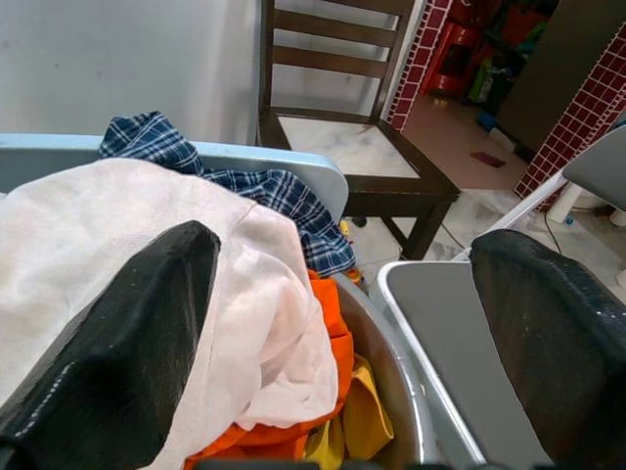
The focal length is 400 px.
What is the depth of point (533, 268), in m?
0.077
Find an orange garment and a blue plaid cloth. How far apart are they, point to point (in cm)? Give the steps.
Orange garment: pixel (266, 441), depth ≈ 22.5 cm
Blue plaid cloth: pixel (147, 136), depth ≈ 30.6 cm
Gap in the image plane ≈ 21.9 cm
Depth gap = 30.6 - 22.5 = 8.1 cm
Distance = √(gap in the image plane² + depth gap²) = √(21.9² + 8.1²) = 23.3 cm
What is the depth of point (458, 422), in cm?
44.7
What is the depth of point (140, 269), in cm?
7.2
